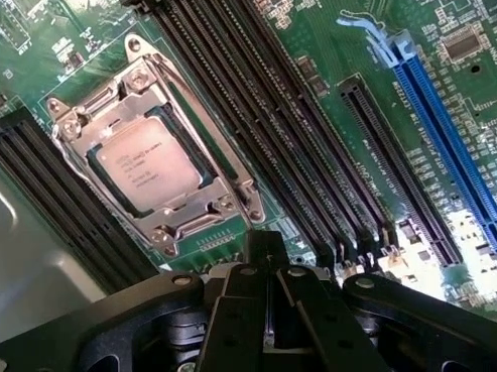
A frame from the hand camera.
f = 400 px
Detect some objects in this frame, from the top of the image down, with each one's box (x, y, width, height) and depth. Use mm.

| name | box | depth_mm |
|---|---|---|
| black memory slot | [151, 8, 184, 261] | 170 |
| silver CPU | [47, 36, 217, 220] | 179 |
| black expansion slot | [340, 77, 123, 189] | 150 |

